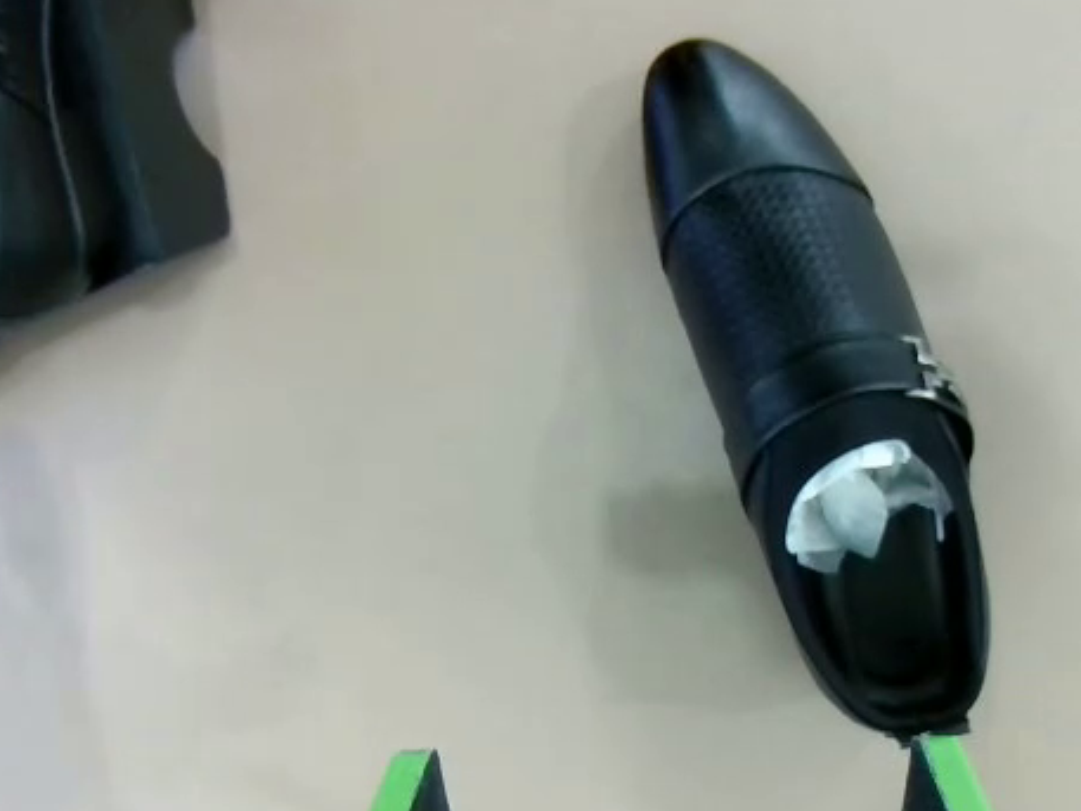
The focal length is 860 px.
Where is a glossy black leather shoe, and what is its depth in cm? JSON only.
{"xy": [845, 424], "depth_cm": 26.0}
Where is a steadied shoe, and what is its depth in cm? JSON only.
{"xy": [62, 176], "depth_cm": 26.1}
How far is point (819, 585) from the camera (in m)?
0.299
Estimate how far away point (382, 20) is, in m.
0.331
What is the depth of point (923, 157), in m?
0.323
